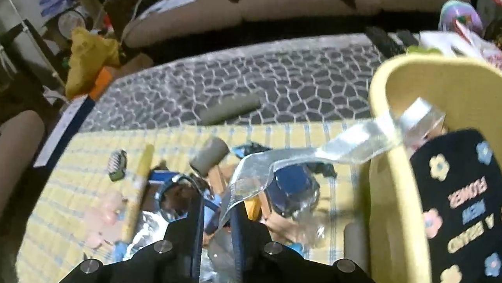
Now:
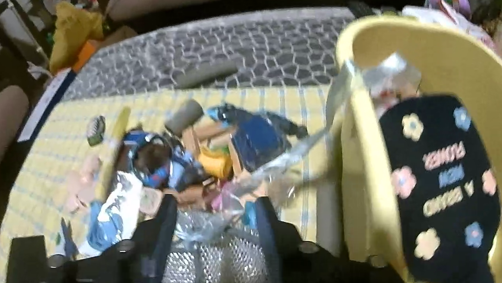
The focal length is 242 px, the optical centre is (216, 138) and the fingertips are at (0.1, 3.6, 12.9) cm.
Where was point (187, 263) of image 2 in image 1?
out of view
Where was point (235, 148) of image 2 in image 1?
[263, 189]
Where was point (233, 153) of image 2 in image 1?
[261, 194]
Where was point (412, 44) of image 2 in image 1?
[438, 79]
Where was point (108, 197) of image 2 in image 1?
[134, 237]
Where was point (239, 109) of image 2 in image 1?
[265, 147]
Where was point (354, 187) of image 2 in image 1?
[382, 227]
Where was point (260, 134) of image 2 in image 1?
[289, 175]
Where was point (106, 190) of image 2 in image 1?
[132, 231]
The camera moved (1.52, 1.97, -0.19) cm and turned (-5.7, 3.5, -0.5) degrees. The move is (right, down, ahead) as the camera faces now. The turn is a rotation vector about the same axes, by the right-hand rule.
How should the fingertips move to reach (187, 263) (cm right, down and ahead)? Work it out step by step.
Same point in image 1: out of view, so can't triangulate
Depth by eye ≈ 20.0 cm
Right of the camera ≈ -2.7 cm
Down from the camera ≈ 11.5 cm
Offset = (right, down, depth) − fingertips = (-2.7, 11.5, 20.0) − (0.1, 3.6, 12.9) = (-2.8, 7.9, 7.1) cm
Is that point where the fingertips would close? no
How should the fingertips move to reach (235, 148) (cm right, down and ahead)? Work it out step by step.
Same point in image 1: (263, 189)
Lens distortion: too large to triangulate
Depth by eye ≈ 27.7 cm
Right of the camera = (x − centre x) × depth ÷ focal length = (235 − 216) × 27.7 ÷ 242 = 2.2 cm
Down from the camera = (y − centre y) × depth ÷ focal length = (148 − 138) × 27.7 ÷ 242 = 1.1 cm
Offset = (right, down, depth) − fingertips = (2.2, 1.1, 27.7) − (0.1, 3.6, 12.9) = (2.1, -2.5, 14.8) cm
Is that point where the fingertips would close? no
